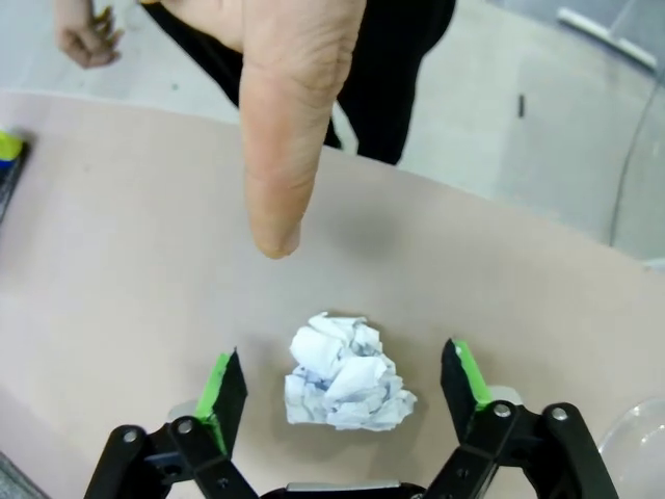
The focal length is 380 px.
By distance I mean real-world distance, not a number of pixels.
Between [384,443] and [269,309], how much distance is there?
8.4 cm

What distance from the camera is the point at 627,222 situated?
1.004 metres

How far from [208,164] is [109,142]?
2.96 inches

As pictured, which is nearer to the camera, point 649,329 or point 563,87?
point 649,329

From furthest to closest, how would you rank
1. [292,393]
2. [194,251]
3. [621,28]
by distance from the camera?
[621,28]
[194,251]
[292,393]

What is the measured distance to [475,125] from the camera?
1.097 m

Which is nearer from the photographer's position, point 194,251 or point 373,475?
point 373,475

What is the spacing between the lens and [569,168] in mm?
1048

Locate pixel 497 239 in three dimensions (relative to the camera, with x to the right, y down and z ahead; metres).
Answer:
(0.079, -0.009, 0.170)

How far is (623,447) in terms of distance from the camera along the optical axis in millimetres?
147

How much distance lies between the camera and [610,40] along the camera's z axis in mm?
1062

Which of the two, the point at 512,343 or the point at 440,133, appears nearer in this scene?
the point at 512,343

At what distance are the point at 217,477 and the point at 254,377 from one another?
0.323 feet

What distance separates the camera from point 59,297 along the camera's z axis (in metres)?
0.191

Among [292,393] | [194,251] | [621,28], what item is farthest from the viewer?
[621,28]

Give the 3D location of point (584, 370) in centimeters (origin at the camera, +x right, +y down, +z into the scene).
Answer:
(12.8, 5.7, 15.7)

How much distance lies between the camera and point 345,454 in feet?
0.541

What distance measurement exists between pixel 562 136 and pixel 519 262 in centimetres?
119.6

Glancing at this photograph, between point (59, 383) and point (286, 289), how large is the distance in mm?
161

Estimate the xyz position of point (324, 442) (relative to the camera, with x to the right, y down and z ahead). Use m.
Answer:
(-0.003, 0.087, 0.167)

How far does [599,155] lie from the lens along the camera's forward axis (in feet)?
3.414

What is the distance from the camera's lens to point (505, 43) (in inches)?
44.21

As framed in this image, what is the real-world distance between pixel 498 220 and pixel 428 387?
85 mm
